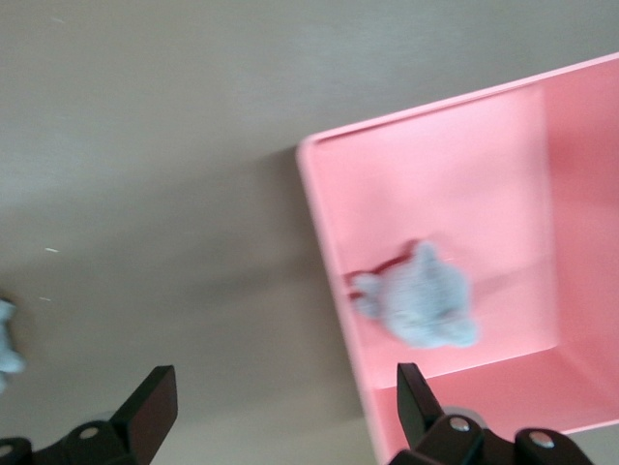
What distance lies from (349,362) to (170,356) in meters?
0.203

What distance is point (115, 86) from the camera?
33.2 centimetres

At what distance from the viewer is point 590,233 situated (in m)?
0.334

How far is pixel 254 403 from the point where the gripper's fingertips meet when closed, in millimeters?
318

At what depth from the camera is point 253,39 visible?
32.3cm

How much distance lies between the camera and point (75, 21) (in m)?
0.316

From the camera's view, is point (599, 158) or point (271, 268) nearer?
point (599, 158)

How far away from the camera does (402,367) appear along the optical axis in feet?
0.465

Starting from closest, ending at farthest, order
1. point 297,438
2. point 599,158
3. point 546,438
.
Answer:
point 546,438 → point 599,158 → point 297,438

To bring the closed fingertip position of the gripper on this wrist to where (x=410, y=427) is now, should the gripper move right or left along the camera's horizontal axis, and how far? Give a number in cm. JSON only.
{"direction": "right", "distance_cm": 4.5}

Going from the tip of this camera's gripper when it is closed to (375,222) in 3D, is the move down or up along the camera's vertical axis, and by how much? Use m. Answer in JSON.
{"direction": "up", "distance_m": 0.072}

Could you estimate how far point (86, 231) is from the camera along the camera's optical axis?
1.224ft

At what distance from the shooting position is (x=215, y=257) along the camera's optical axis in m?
0.385

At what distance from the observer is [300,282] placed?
39.6 centimetres

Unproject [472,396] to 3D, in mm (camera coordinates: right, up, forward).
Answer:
(174, -176, 403)

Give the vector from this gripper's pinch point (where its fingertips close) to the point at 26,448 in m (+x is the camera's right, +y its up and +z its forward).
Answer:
(-0.065, 0.003, -0.065)

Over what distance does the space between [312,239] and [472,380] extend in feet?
0.807

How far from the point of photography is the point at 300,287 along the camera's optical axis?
398mm

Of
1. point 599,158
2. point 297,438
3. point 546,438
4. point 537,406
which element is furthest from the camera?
point 297,438

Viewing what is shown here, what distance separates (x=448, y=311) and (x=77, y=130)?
0.389m

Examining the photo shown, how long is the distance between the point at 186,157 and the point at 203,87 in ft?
0.215

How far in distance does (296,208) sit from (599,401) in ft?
1.143

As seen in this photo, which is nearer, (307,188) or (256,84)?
(256,84)

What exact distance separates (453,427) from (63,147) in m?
0.390

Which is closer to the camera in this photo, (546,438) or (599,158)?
(546,438)

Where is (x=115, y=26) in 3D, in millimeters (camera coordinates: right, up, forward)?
(-168, 177, 317)

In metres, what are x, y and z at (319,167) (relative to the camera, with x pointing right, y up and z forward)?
(0.008, 0.064, 0.361)
